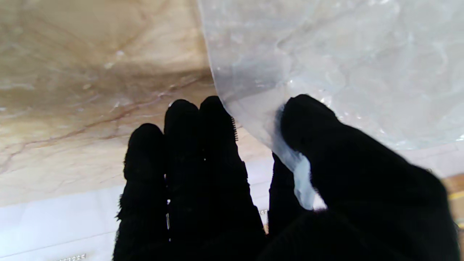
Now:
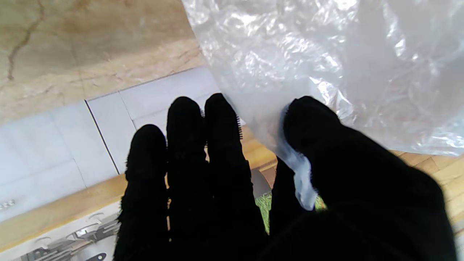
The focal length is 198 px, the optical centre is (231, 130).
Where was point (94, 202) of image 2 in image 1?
out of view
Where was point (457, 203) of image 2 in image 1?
out of view
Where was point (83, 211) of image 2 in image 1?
out of view
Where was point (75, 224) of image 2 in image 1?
out of view
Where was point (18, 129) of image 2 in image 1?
[107, 193]
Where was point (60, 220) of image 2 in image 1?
out of view
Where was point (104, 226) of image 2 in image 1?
out of view
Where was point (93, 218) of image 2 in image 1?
out of view
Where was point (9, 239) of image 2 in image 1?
out of view
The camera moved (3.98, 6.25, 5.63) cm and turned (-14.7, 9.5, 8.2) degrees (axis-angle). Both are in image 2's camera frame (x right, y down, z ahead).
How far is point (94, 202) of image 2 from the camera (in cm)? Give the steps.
In image 1: out of view, so can't triangulate
Depth ≈ 31.2 cm
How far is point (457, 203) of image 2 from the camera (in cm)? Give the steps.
In image 1: out of view, so can't triangulate
Depth ≈ 36.8 cm
